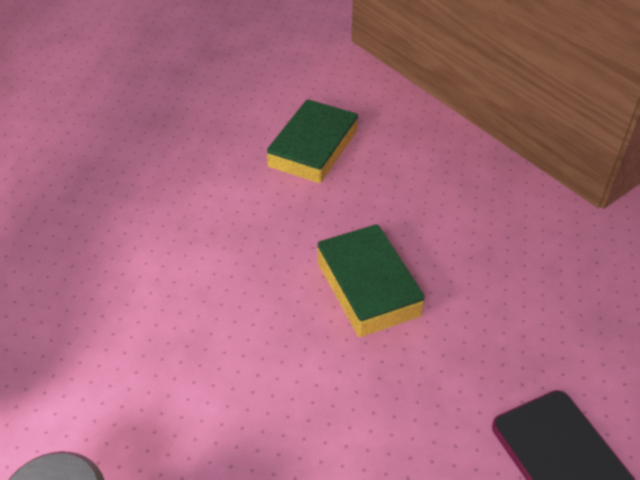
Which of the point at column 629, row 134 and the point at column 140, row 429 is at the front, depth-wise? Reply in plain English.

Between the point at column 629, row 134 and the point at column 140, row 429, the lens is nearest to the point at column 140, row 429.

From the camera, how far is the sponge near column 312, row 140? Reply in plain English.

The sponge near column 312, row 140 lies at roughly 85.7 cm from the camera.

Going by depth from the camera, is the point at column 577, row 417 the nearer one relative to the point at column 35, row 470? (yes/no)

No

What depth would a depth sensor at the camera report for the point at column 519, row 98? Reply in plain English.

Along the camera's viewing axis, the point at column 519, row 98 is 84.1 cm out.

